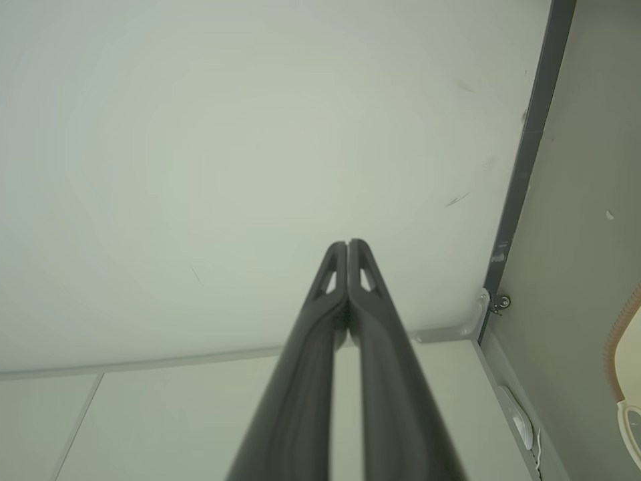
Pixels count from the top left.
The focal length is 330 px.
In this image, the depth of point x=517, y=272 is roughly 83.7 cm.
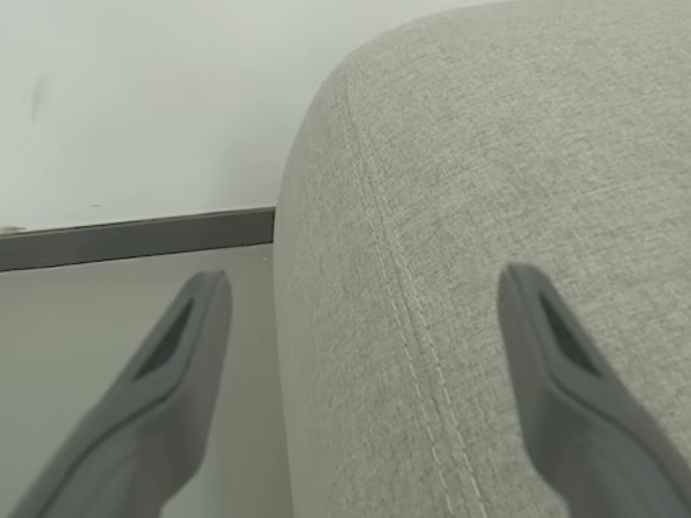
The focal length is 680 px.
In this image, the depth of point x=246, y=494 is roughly 51.2 cm.
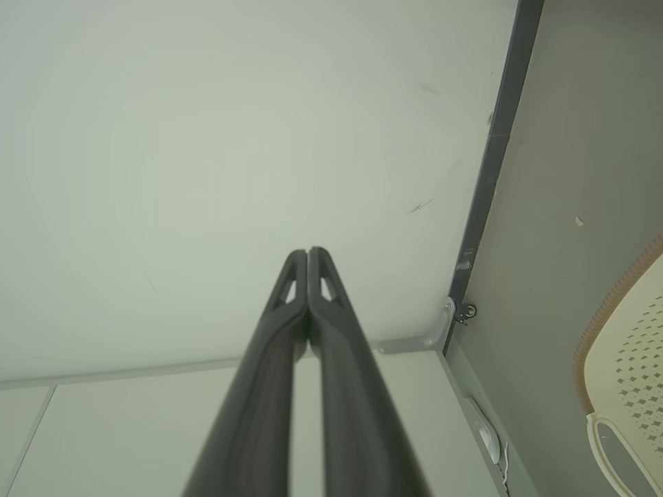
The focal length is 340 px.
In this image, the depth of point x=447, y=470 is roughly 81.9 cm.
